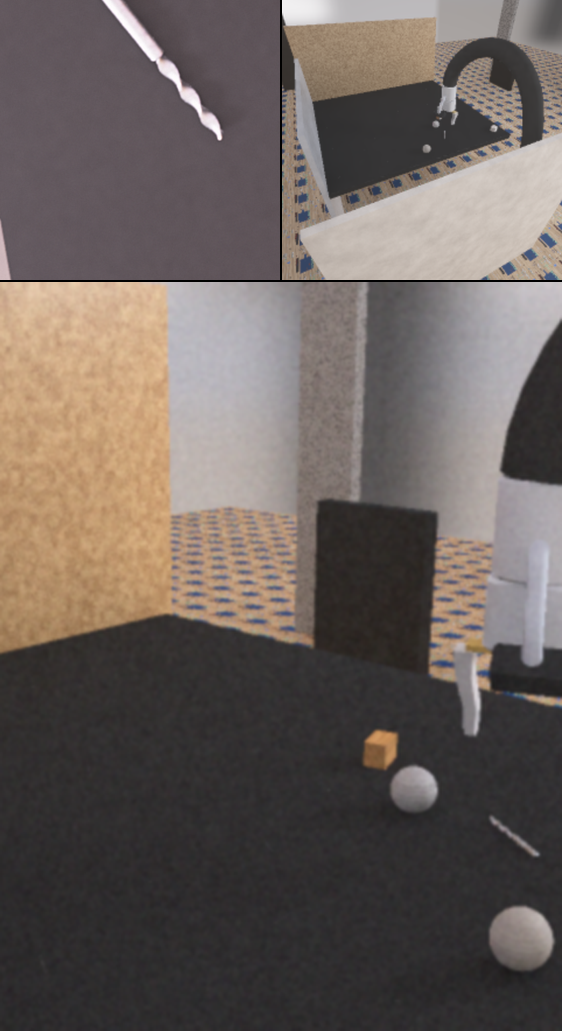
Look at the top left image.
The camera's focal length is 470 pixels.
| the surface at column 137, row 267 compared to the surface at column 271, row 133, nearer | The surface at column 271, row 133 |
| real distance the surface at column 137, row 267 to the surface at column 271, row 133 | 3.5 inches |
| the surface at column 93, row 104 depth from viewpoint | 6.8 inches |
| camera-to-surface at column 66, row 115 distance | 6.9 inches |
